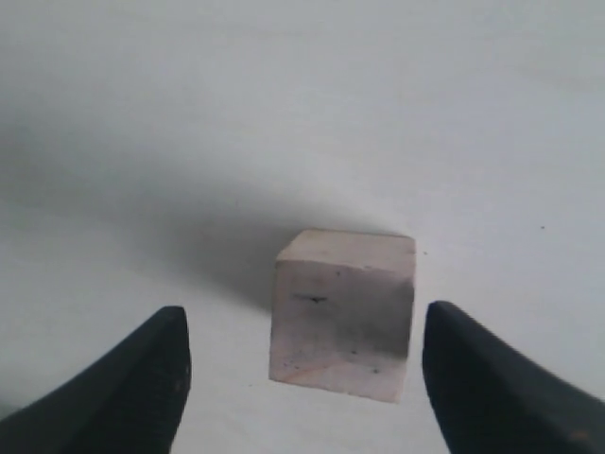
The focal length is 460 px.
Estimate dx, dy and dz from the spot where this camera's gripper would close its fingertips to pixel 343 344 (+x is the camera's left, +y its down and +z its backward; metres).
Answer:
(-0.010, 0.003, -0.008)

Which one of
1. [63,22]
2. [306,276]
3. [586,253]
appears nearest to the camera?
[306,276]

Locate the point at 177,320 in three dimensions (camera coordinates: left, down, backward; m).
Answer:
(0.028, 0.025, -0.105)

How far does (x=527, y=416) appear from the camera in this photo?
0.224 feet

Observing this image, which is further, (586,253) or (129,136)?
(129,136)

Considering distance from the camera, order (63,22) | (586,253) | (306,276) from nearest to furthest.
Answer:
1. (306,276)
2. (586,253)
3. (63,22)

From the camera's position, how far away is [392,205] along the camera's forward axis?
0.525 feet

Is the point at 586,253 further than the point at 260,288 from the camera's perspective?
No

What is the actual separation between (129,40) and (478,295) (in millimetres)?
154

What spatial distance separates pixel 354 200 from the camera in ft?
0.53

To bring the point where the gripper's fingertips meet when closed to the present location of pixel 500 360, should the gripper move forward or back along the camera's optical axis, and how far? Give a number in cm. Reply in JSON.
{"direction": "back", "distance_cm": 3.5}

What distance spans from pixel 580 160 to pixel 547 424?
0.343ft

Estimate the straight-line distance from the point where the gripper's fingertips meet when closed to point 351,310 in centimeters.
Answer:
1.5

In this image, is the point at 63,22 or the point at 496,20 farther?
the point at 63,22

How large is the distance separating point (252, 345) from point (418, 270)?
71 millimetres

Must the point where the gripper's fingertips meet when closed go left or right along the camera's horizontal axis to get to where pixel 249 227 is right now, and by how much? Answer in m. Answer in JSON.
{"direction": "left", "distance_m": 0.021}

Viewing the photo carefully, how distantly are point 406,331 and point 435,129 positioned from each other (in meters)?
0.07

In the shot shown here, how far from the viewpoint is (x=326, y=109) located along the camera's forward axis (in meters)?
0.16

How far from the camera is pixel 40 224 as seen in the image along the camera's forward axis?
0.20 meters

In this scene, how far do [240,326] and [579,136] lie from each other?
13.4 centimetres

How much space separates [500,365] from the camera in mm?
83

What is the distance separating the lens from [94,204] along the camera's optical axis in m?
0.19

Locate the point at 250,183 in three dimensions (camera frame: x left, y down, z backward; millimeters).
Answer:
(18, -9, -171)

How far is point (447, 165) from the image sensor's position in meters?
0.15

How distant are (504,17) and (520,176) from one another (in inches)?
1.91

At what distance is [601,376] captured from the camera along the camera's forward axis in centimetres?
15.4

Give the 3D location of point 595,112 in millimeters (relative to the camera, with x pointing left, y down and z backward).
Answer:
(-88, -29, -141)
